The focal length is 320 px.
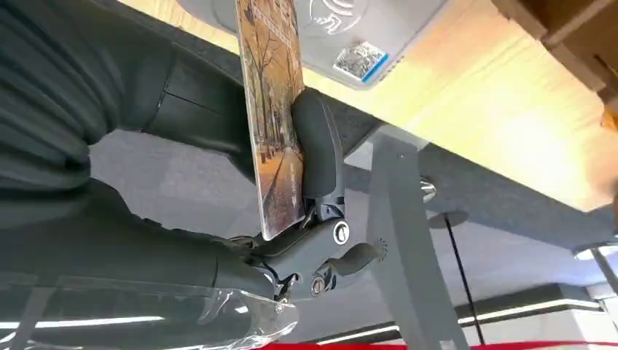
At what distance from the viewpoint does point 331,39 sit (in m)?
0.17

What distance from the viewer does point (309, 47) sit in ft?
0.56

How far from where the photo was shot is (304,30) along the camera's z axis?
0.536ft

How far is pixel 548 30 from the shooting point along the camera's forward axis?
90 millimetres
